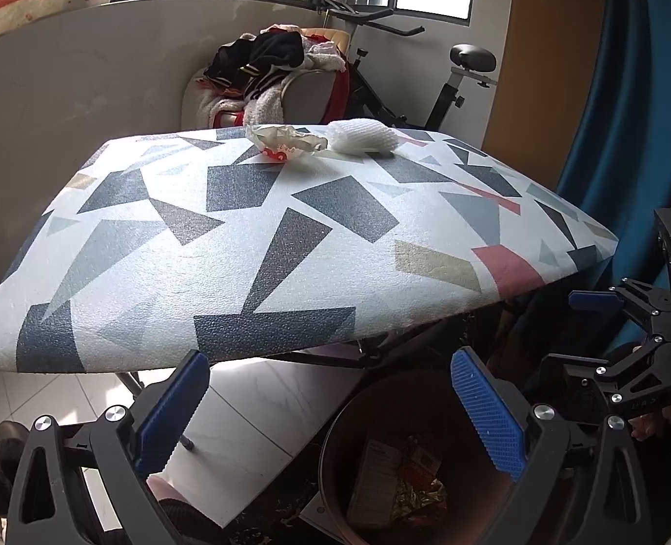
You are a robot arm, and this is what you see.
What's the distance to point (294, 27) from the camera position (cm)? 91.7cm.
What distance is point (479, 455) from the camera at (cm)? Approximately 34.7cm.
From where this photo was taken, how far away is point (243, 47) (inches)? I'd estimate 36.4in.
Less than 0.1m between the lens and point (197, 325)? Nope
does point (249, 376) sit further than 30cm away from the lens Yep
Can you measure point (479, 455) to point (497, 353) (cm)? My estimate is 51.8cm.
